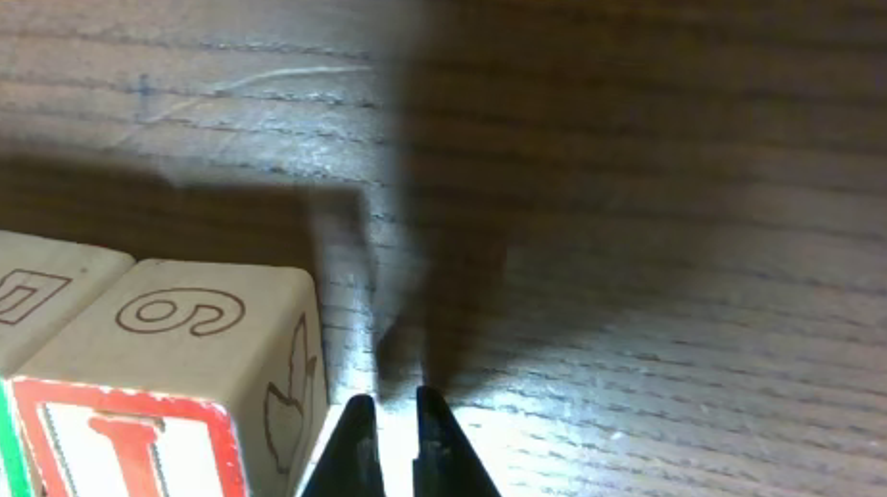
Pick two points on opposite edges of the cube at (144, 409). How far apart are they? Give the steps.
Physical span ≈ 4.2 cm
Edge pixels: (18, 401), (321, 421)
Span in the image = √((321 - 18)² + (421 - 401)²) = 304 px
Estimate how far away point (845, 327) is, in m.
0.08
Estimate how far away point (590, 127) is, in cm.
7.7
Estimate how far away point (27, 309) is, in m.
0.09
